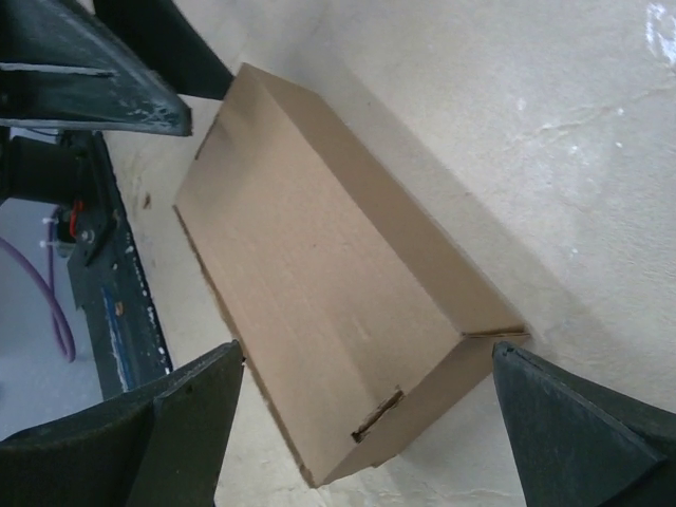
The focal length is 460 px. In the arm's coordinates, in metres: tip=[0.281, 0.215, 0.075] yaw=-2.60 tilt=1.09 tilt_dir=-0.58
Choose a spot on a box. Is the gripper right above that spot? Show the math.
Box: at (367, 316)
Spot straight below the gripper: (393, 338)
Error right in the image ≈ -0.011 m
Error up in the image ≈ 0.008 m
Image right, in the arm's axes = (cos(yaw), sin(yaw)) = (cos(-2.60), sin(-2.60)) = (-0.857, -0.516)
Image up, in the arm's axes = (-sin(yaw), cos(yaw)) = (0.516, -0.857)
Move = error right × image right + error up × image up = -0.011 × (-0.857, -0.516) + 0.008 × (0.516, -0.857) = (0.014, -0.001) m
Target = tip + move = (0.281, 0.215) + (0.014, -0.001) = (0.295, 0.214) m
Length of the move = √(0.014² + (-0.001)²) = 0.014 m
Lined up (within 0.02 m)? 0.014 < 0.02, so yes
